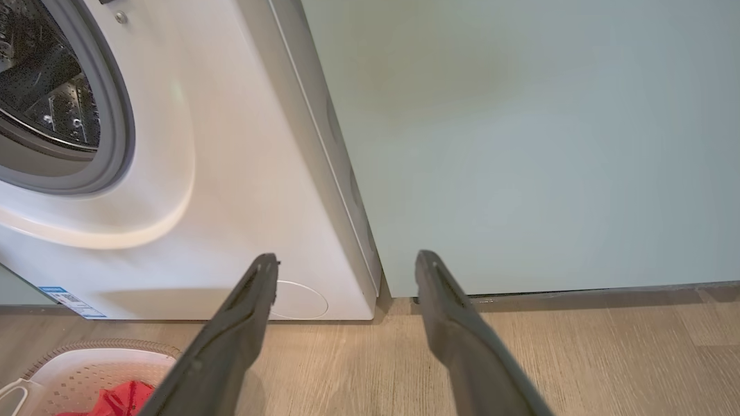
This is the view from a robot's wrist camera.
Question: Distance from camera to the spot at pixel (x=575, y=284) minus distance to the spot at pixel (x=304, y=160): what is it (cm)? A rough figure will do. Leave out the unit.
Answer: 12

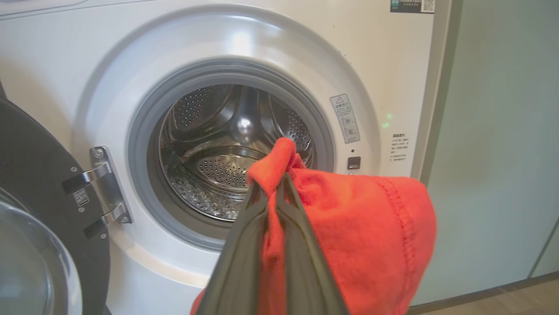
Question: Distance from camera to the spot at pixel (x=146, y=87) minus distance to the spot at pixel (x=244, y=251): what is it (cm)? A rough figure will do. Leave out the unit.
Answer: 24

